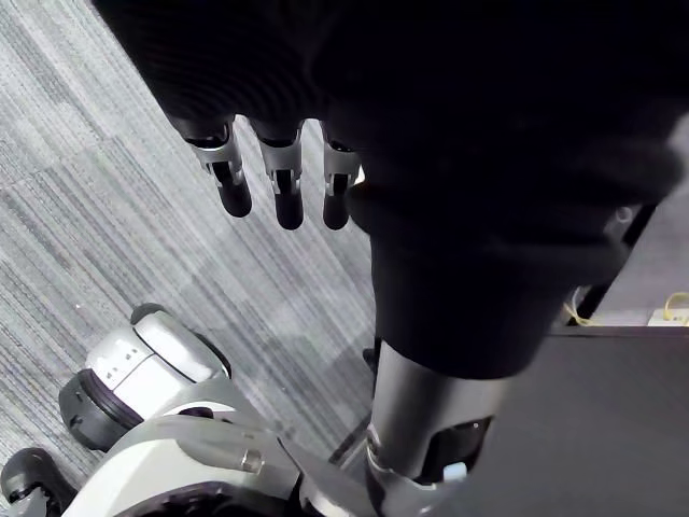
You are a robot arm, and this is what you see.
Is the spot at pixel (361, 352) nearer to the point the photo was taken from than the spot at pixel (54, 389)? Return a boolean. false
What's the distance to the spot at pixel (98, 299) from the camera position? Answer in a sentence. Its depth is about 519 millimetres.
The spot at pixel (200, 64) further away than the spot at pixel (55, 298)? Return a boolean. false
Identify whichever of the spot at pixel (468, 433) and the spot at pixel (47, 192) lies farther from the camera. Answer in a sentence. The farther one is the spot at pixel (47, 192).
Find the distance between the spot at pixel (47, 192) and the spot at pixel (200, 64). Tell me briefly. Estimated: 622 millimetres.
